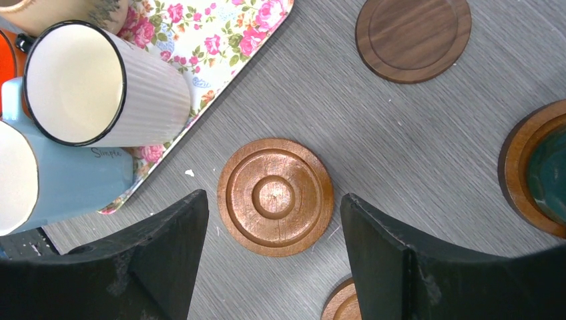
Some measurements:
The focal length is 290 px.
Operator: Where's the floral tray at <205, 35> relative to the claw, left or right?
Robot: Confirmed: left.
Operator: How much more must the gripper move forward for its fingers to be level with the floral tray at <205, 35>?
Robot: 19.3 cm ahead.
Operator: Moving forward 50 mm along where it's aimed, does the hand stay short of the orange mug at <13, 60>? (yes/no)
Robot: yes
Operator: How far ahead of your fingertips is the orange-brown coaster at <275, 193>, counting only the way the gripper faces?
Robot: Roughly 6.8 cm ahead of the tips.
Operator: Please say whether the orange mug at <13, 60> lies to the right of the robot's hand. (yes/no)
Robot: no
